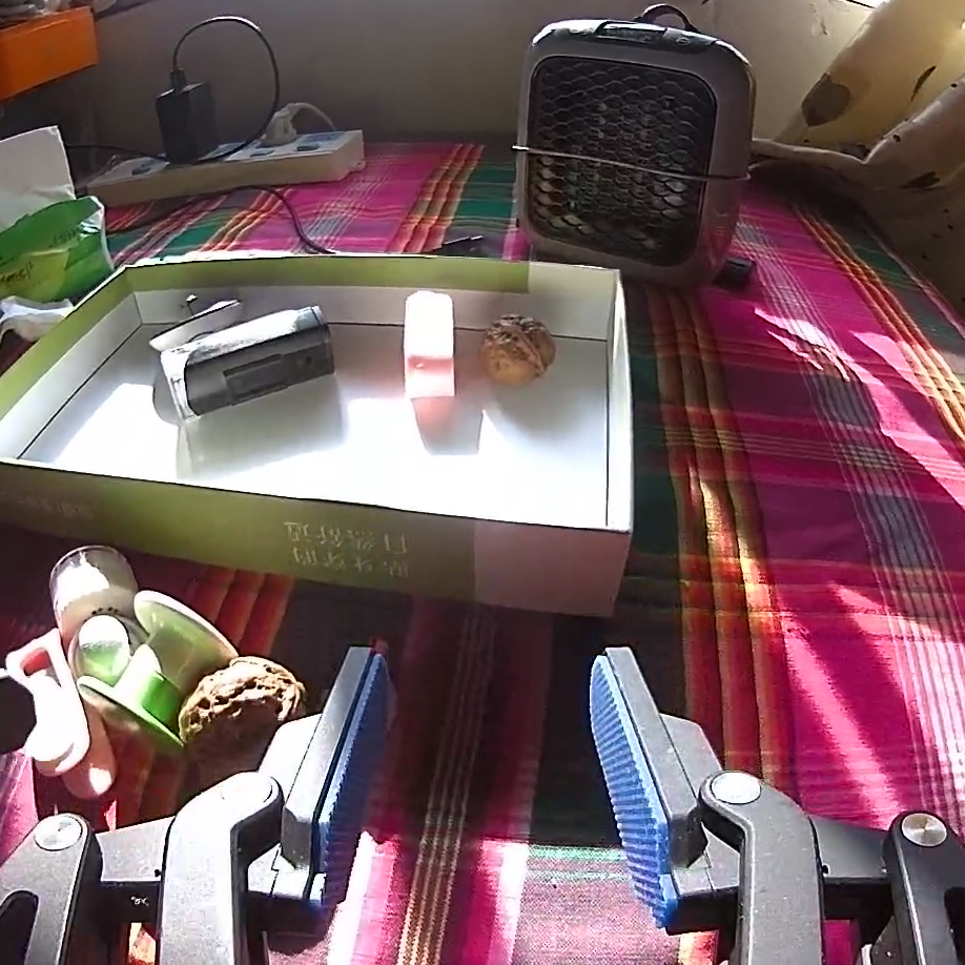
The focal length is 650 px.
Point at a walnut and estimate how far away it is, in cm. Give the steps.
Pixel: (519, 350)
Endpoints: (482, 341), (553, 359)
Apparent span = sqrt((553 - 482)**2 + (359 - 341)**2) = 73 px
True span ~ 2.8 cm
Depth = focal length * true span / apparent span = 650 * 2.8 / 73 = 24.9 cm
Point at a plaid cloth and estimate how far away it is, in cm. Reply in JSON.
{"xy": [887, 602], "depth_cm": 17.6}
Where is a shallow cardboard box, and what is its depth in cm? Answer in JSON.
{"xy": [315, 512], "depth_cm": 15.9}
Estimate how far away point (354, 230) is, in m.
0.37
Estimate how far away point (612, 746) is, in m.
0.10
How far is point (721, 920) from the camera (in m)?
0.06
